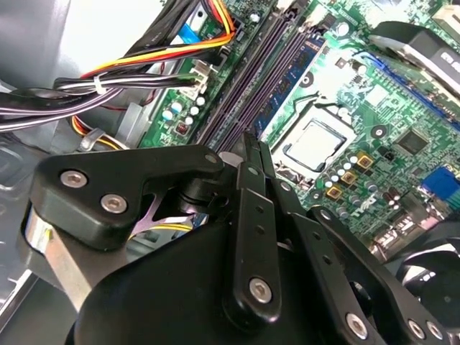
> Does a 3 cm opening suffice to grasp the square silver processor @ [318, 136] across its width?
no
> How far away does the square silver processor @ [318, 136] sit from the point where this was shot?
22.3 cm
